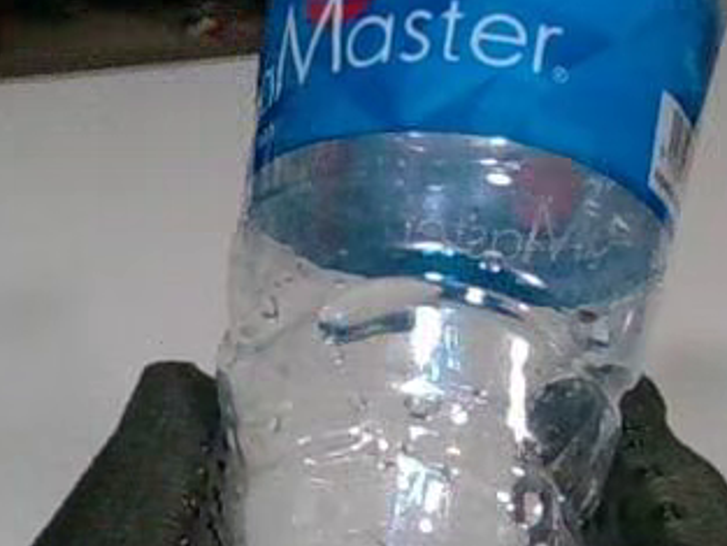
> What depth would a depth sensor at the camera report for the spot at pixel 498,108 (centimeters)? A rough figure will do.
9 centimeters.
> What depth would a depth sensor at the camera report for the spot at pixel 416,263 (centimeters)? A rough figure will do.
9 centimeters.
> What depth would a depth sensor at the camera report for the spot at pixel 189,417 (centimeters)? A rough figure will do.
9 centimeters.
